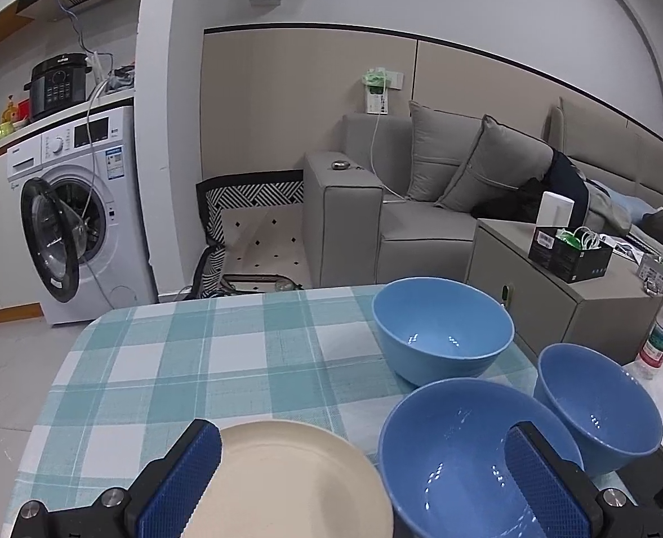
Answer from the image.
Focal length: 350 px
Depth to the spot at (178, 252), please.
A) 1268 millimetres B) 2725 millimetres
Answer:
A
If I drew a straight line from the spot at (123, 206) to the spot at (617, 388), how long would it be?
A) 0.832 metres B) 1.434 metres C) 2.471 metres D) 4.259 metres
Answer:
B
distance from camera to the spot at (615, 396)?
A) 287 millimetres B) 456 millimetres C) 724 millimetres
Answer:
A
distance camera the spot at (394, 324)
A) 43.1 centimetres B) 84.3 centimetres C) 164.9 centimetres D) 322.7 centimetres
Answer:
A
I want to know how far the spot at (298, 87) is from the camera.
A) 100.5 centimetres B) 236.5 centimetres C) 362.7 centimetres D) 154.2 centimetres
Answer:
D
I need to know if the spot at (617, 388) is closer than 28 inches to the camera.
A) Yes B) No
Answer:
A
